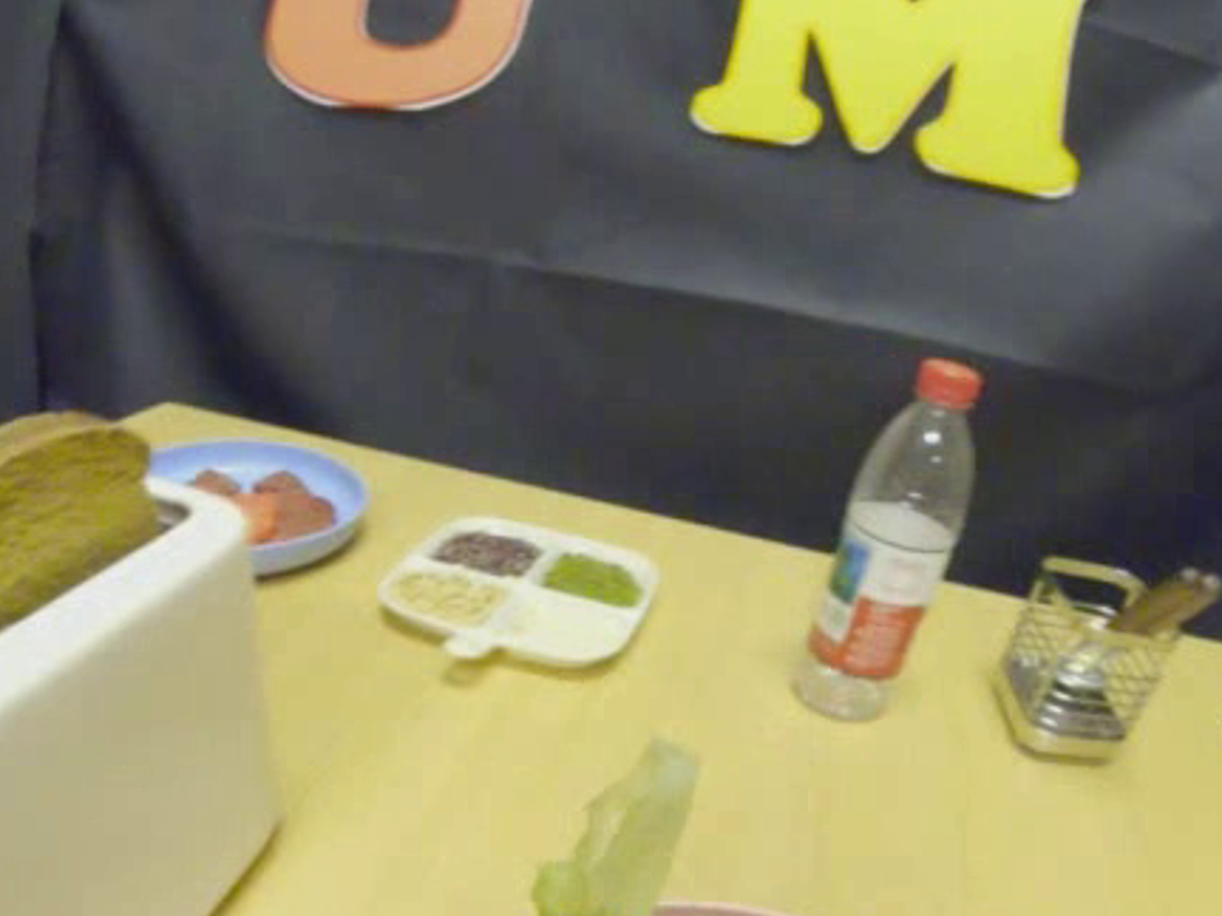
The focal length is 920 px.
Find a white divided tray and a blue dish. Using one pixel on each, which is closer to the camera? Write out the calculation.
White divided tray: pixel (483, 611), depth ≈ 53.8 cm
Blue dish: pixel (231, 455), depth ≈ 67.7 cm
Compare the depths: 53.8 < 67.7
Closer to the camera: white divided tray
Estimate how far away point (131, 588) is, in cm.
22.7
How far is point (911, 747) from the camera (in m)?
0.494
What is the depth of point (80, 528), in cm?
23.3
